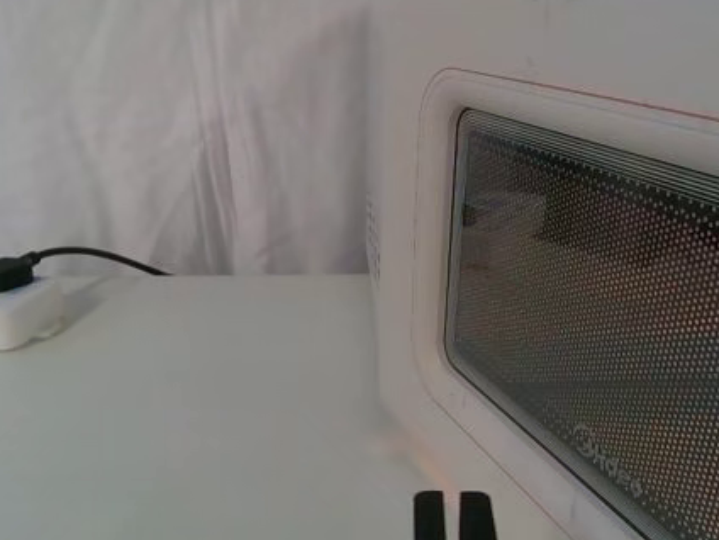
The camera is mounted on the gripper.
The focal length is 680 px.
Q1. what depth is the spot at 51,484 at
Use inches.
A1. 13.9 in

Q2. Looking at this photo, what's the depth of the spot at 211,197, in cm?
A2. 67.2 cm

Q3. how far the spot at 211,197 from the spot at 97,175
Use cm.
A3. 10.6 cm

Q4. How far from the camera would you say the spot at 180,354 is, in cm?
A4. 48.4 cm

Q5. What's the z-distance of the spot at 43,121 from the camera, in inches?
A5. 25.2 in

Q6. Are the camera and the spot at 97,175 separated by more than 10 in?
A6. Yes

